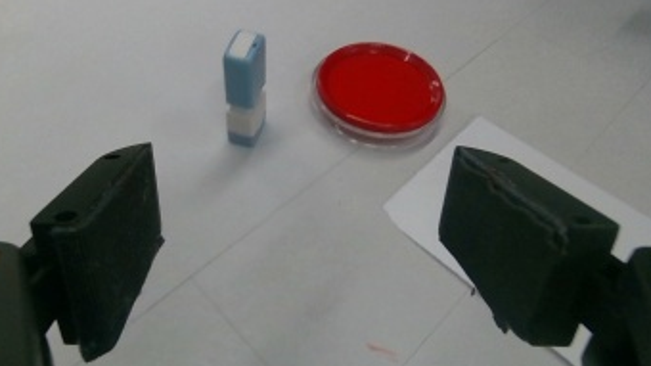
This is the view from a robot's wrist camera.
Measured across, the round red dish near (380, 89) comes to 8 cm.
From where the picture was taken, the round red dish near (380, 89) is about 25 cm away.
